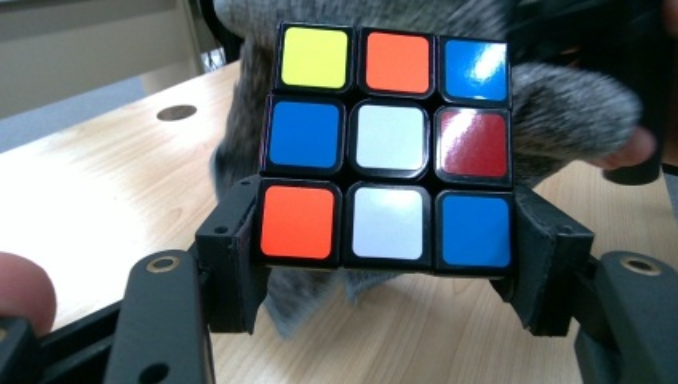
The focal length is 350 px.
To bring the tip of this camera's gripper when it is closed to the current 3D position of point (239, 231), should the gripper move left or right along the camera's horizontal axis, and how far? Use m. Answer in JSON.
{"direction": "left", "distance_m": 0.031}

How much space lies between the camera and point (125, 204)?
297 mm

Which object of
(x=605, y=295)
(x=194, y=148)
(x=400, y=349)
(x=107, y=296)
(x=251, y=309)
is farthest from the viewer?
(x=194, y=148)

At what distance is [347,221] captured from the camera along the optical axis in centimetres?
8.5

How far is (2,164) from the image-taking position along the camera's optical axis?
353mm

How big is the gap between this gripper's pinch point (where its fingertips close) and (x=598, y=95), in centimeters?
9.7

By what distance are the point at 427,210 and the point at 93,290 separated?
23.7cm

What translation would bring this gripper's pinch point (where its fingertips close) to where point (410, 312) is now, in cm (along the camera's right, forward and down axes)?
(3.3, 9.4, 6.5)

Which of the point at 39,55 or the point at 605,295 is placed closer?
the point at 605,295

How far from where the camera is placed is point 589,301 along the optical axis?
68 mm

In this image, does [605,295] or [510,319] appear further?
[510,319]

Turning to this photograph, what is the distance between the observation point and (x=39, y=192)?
31.2 cm

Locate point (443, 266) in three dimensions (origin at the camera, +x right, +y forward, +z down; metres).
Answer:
(0.025, 0.082, 0.018)

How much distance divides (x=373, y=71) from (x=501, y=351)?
0.564 ft

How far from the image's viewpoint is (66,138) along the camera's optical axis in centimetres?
39.5

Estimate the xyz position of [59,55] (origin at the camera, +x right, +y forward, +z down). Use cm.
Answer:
(-105.2, 129.9, -51.7)

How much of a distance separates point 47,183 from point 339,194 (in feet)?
1.193

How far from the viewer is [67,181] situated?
12.80 inches

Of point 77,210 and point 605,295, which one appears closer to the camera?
point 605,295

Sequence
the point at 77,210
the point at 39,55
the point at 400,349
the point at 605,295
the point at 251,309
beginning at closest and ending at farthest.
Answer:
the point at 605,295
the point at 251,309
the point at 400,349
the point at 77,210
the point at 39,55

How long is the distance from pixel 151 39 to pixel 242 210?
1.826 m

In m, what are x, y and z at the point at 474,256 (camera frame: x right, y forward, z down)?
(0.032, 0.082, 0.015)

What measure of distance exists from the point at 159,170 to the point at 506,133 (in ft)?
1.083

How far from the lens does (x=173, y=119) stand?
16.97 inches

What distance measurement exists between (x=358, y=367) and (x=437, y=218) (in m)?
0.131

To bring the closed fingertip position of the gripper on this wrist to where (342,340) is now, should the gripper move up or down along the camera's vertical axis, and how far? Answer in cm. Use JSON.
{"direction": "down", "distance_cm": 7.6}

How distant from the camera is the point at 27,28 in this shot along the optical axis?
120.3 cm
